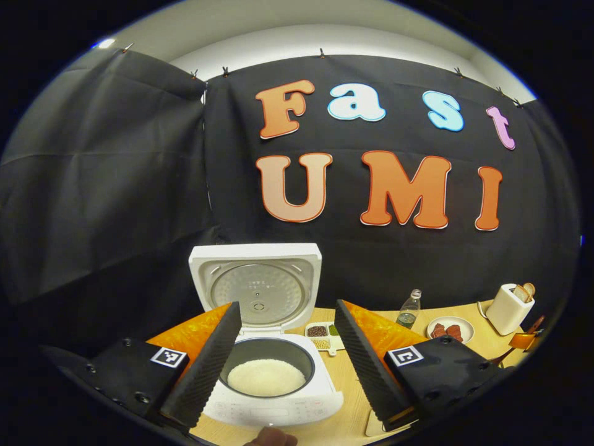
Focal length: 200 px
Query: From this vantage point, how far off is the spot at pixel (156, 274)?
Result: 60.1cm
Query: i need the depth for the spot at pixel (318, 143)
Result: 73.9cm
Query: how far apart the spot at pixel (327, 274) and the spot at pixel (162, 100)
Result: 116.2cm
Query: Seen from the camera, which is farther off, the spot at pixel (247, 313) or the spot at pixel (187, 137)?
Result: The spot at pixel (187, 137)
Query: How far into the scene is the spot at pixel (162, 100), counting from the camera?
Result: 56.3cm
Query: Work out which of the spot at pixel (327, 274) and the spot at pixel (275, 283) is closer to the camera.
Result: The spot at pixel (275, 283)
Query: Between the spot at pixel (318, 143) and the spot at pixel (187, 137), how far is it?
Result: 61.9cm
